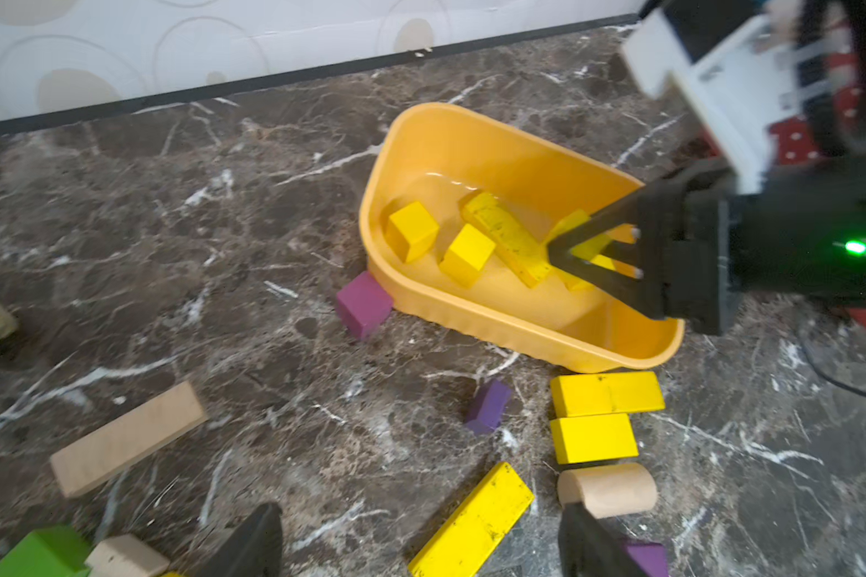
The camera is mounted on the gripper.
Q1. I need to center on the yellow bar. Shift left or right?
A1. right

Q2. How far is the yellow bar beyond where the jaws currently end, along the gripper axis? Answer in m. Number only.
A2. 0.089

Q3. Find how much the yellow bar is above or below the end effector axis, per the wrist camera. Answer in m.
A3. 0.139 down

